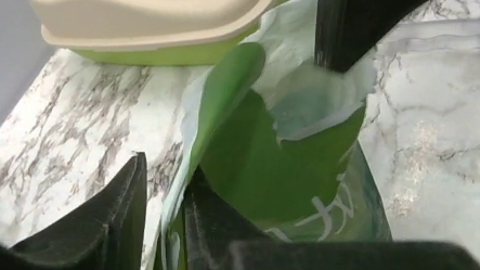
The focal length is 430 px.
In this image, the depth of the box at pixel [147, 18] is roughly 47 cm.
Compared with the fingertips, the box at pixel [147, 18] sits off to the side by 3 cm left.
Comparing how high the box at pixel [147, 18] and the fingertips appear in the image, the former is higher.
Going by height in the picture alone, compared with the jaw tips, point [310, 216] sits lower.
